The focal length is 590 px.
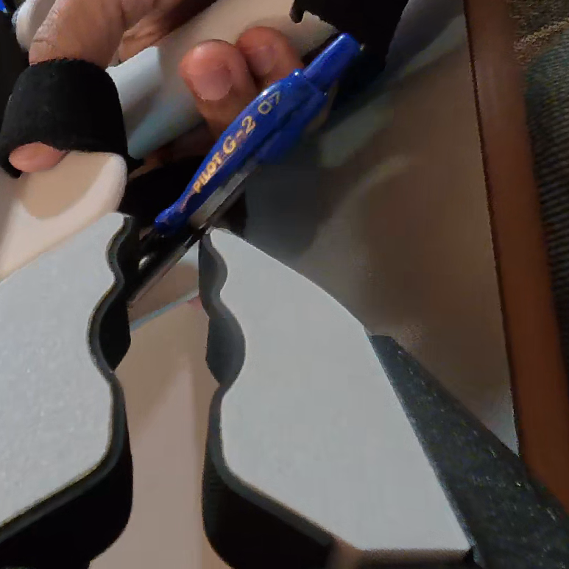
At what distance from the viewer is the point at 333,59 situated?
13.3 centimetres

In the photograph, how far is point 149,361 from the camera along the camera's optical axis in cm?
24.5

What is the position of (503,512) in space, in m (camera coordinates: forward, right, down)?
(0.073, 0.023, 0.026)

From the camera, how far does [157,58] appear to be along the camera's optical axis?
17.2 centimetres

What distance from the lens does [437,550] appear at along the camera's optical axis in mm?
68

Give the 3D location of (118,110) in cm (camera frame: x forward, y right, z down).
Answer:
(15.2, -4.6, -4.7)

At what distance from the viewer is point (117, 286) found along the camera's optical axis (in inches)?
3.94

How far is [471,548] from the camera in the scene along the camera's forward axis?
0.069 m

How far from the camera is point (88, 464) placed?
0.070 metres

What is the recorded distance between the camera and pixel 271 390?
84 mm

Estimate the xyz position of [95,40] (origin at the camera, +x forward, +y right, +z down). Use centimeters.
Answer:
(15.4, -5.3, -6.7)

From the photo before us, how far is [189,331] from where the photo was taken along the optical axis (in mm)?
232
